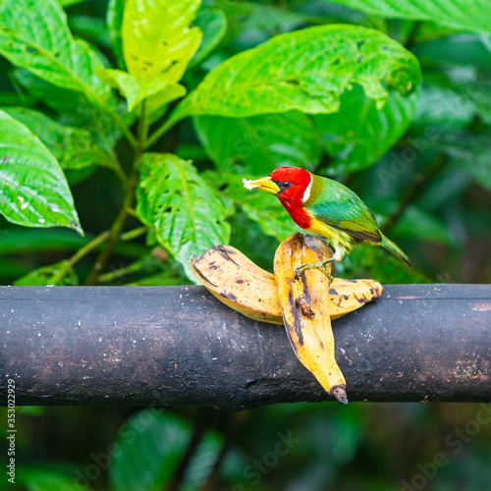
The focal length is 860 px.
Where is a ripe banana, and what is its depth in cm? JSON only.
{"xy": [262, 287], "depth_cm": 67.5}
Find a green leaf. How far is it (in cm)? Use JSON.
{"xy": [304, 74], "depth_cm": 79.0}
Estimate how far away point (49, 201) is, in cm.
71.7
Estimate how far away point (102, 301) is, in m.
0.672
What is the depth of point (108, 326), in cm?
65.9
